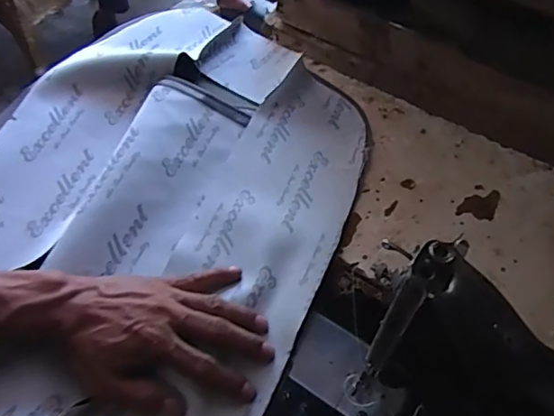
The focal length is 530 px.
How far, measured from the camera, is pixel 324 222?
53.5 cm

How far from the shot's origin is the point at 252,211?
0.545m

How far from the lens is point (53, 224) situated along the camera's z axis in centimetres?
52.9

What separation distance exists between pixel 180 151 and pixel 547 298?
1.288ft

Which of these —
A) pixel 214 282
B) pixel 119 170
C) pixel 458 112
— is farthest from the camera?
pixel 458 112

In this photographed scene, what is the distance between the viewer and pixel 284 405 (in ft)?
1.430

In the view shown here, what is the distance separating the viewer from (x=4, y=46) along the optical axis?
1967 mm

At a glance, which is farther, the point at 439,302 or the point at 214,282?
the point at 214,282

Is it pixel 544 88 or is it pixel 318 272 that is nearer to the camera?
pixel 318 272

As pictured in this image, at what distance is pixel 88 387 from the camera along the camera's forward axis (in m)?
0.416

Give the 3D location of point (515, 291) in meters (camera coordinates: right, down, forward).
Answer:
(0.227, 0.078, 0.505)

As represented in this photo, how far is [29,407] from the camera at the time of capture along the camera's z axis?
40.7cm

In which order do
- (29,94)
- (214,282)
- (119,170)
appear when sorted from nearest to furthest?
(214,282) < (119,170) < (29,94)

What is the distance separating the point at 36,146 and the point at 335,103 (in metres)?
0.344

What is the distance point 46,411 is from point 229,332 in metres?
0.148

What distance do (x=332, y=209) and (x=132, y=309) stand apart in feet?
0.731

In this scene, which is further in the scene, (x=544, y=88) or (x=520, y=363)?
(x=544, y=88)

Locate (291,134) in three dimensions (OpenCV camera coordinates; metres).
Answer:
(0.017, -0.085, 0.615)

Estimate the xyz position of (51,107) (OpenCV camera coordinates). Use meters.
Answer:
(-0.259, -0.115, 0.614)

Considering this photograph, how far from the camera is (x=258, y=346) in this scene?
447 mm

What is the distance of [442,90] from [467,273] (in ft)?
1.536

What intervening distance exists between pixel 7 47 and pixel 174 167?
1754mm

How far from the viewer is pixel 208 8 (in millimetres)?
750
